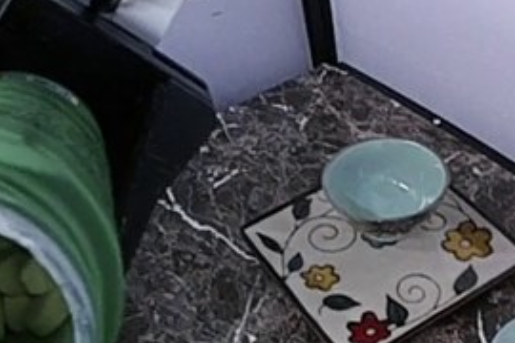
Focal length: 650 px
(1) Longest side of the round pale blue shallow dish at column 388, row 180 — how long, in centimetres?
Solution: about 11.9 cm
